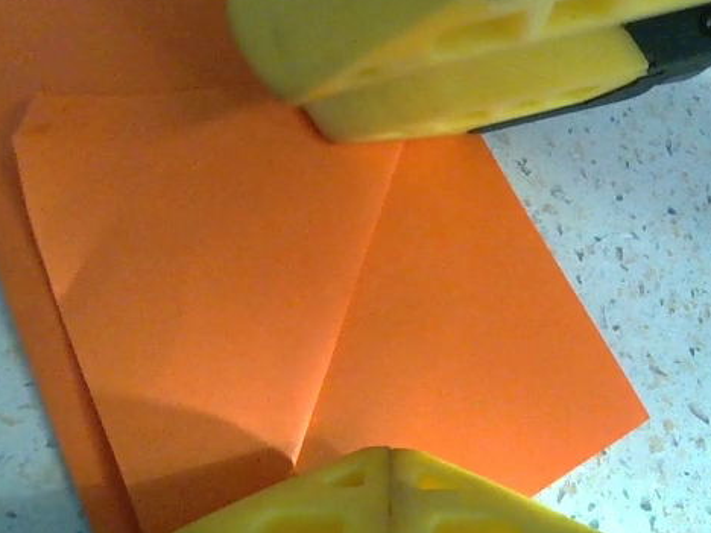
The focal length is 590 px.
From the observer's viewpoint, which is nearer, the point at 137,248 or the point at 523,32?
the point at 523,32

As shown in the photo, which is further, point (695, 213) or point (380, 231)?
point (695, 213)

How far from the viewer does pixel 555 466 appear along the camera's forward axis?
0.367ft

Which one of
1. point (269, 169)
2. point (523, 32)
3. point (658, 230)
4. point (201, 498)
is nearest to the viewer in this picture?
point (523, 32)

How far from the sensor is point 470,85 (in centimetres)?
10.1

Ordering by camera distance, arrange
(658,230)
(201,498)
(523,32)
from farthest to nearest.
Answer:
(658,230)
(201,498)
(523,32)

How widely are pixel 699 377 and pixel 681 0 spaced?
97 millimetres

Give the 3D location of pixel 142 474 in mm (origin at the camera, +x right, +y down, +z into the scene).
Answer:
(-30, 30, 85)

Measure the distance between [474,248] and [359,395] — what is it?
41 mm

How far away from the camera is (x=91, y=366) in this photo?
0.287ft

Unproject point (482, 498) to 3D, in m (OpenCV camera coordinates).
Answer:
(0.016, 0.029, 0.073)

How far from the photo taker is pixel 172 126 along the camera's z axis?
106 mm

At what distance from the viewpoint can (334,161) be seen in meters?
0.116

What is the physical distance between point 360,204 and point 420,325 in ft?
0.085

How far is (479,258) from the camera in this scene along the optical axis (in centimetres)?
12.2

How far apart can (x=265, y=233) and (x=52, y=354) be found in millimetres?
38

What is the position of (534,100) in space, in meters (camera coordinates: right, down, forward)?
(0.033, -0.030, 0.106)

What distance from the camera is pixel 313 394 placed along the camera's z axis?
0.325 ft

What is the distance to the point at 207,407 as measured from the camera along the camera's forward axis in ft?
0.300

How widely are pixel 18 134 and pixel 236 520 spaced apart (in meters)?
0.070

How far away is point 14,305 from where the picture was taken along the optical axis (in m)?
0.088

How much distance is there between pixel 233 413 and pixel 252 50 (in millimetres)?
53

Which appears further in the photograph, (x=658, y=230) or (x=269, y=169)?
(x=658, y=230)
